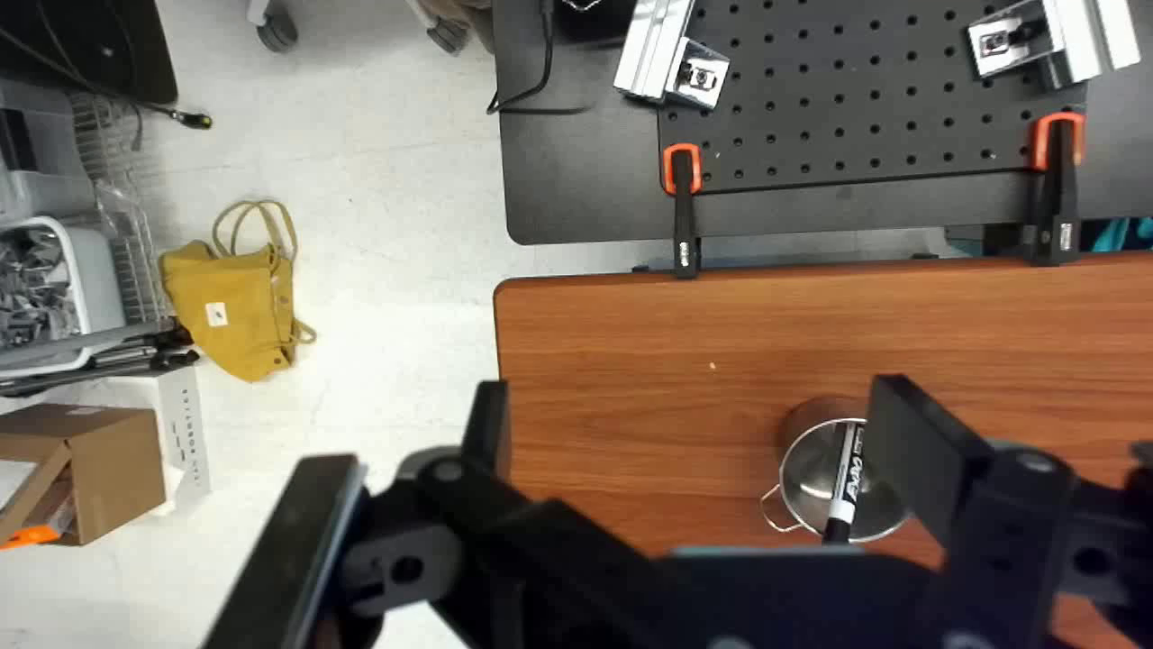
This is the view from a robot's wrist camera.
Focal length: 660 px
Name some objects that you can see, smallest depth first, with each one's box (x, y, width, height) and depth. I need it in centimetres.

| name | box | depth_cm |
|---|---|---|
| silver metal bracket | [967, 0, 173, 89] | 45.8 |
| black orange clamp | [1027, 112, 58, 154] | 48.0 |
| black marker | [822, 422, 42, 122] | 51.4 |
| silver metal bracket | [613, 0, 117, 109] | 51.8 |
| black perforated board | [659, 0, 426, 192] | 52.3 |
| black orange clamp | [662, 143, 41, 136] | 55.2 |
| metal cup | [760, 397, 149, 146] | 55.9 |
| white plastic bin | [0, 216, 126, 163] | 140.0 |
| white plastic bin | [0, 79, 95, 143] | 140.5 |
| cardboard box | [0, 404, 165, 140] | 145.6 |
| yellow bag | [160, 201, 155, 181] | 151.5 |
| cardboard box | [48, 367, 163, 149] | 160.5 |
| wire basket | [59, 92, 113, 232] | 161.0 |

